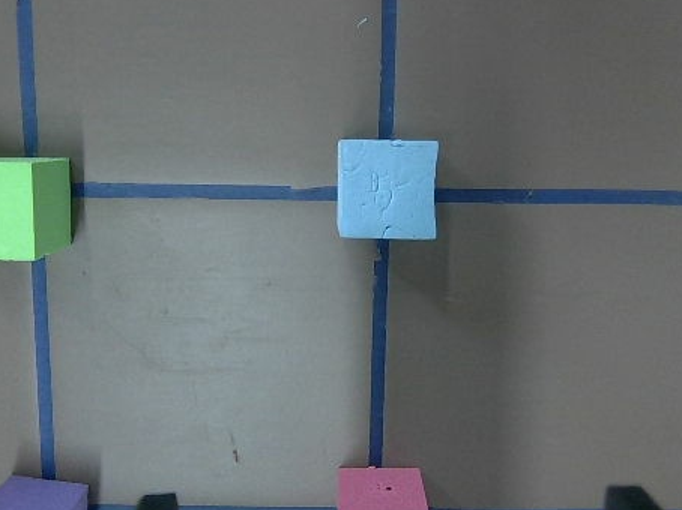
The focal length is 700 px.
Point <38, 434> is how far from the camera (cm)? Tell me briefly.
Answer: Roughly 50.5 cm.
Does point <555, 504> lie beyond 80 cm of the camera?
Answer: no
In three-dimensional space, how far apart are point <38, 434> and point <622, 113> (cm)? Tell me briefly.
Answer: Best guess: 47.0 cm.
